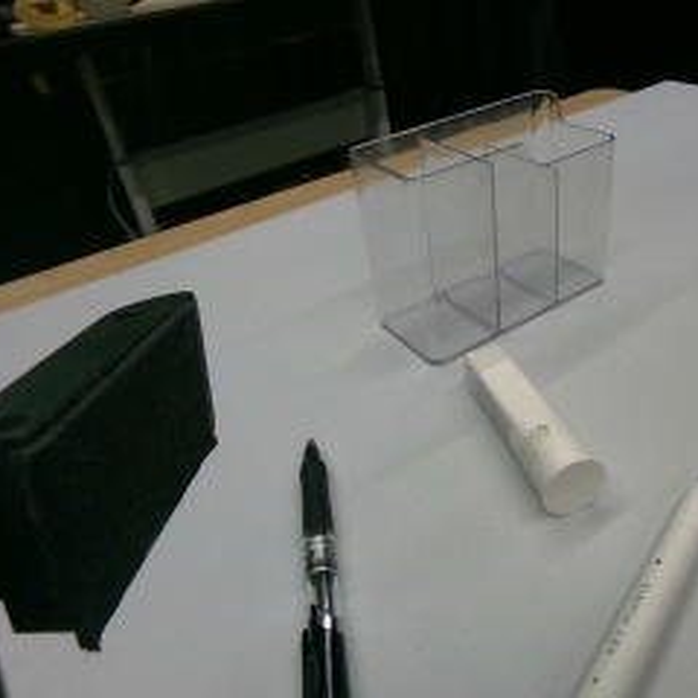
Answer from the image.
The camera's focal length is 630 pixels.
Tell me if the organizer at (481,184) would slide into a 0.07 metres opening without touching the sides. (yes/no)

No.

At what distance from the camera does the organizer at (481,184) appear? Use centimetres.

Roughly 29.1 centimetres.

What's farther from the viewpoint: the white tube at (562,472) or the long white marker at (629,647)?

The white tube.

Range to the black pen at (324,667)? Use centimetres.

Roughly 19.5 centimetres.

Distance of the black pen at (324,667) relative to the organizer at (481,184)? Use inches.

Roughly 8.1 inches.

